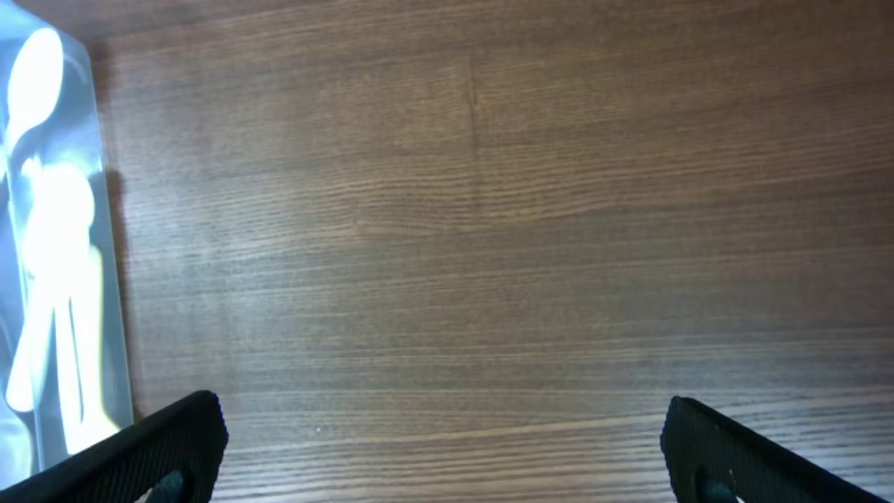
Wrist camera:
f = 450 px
Do the fingers need to come up or go down in the wrist cam's view to aim at the white spoon located at column 35, row 76? Reply in plain English.
Up, in the camera frame.
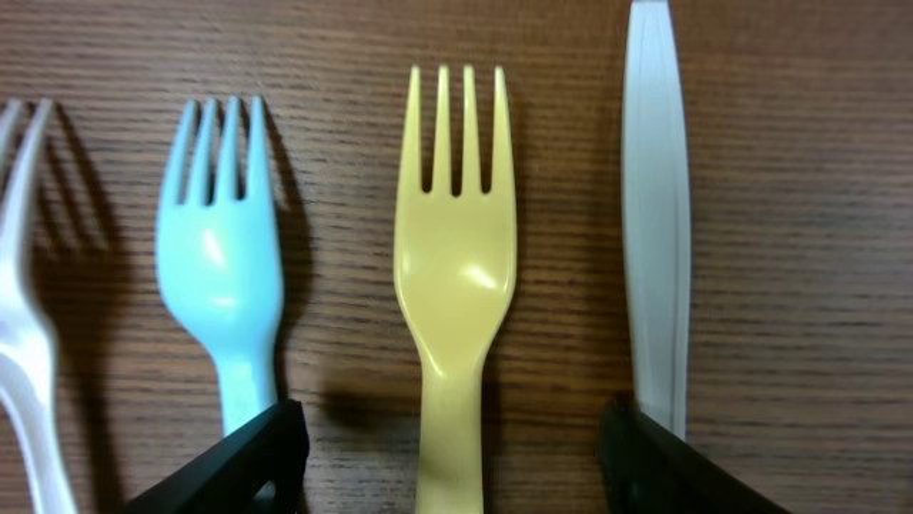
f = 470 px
Do the fingers need to come up or go down in the wrist cam's view to aim at the pale white fork located at column 26, row 329? Reply in plain English.
Up, in the camera frame.
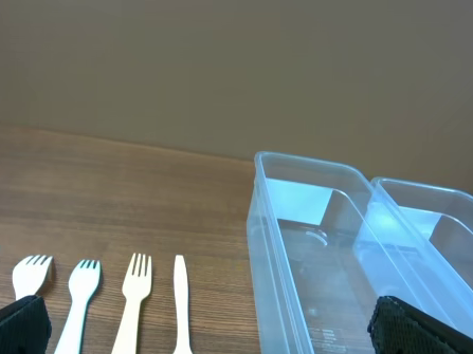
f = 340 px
Do the fingers need to come up or go down in the wrist cam's view to aim at the pale white fork located at column 122, row 348? Reply in plain English.
Down, in the camera frame.
